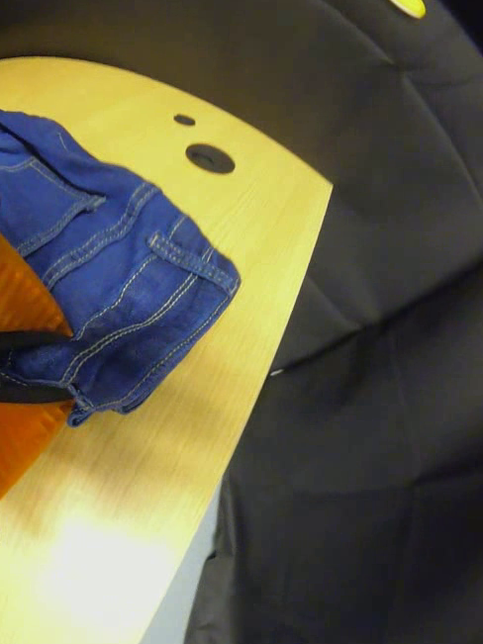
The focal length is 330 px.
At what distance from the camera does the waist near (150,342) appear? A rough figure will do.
15 cm.
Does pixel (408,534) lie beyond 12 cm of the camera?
Yep
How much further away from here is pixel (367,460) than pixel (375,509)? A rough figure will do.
My estimate is 5 cm.
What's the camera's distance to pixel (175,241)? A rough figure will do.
18 cm or so.
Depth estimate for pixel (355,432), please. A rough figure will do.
I'd estimate 41 cm.
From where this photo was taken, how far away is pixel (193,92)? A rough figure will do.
It's roughly 34 cm from the lens.
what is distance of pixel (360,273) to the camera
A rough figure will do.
Around 44 cm.
